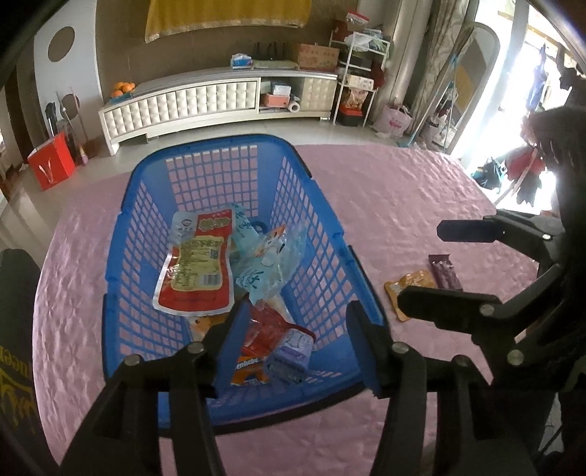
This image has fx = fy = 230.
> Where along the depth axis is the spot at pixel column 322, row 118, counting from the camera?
Depth: 63.1 inches.
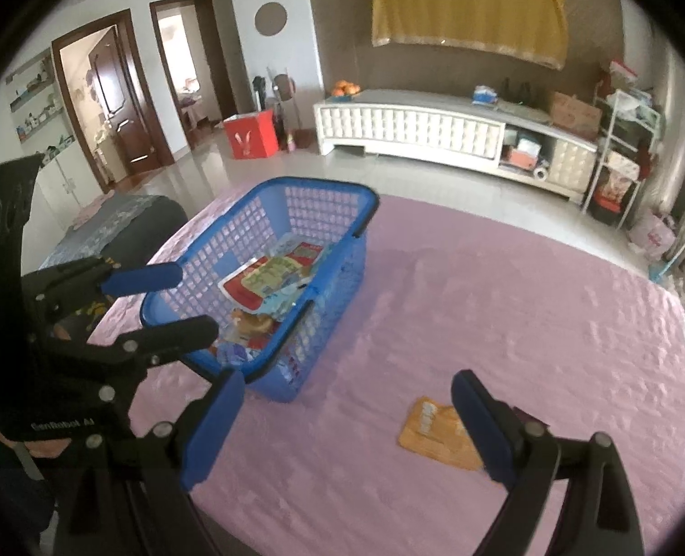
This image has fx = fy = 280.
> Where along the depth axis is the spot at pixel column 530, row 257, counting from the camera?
Depth: 15.2 inches.
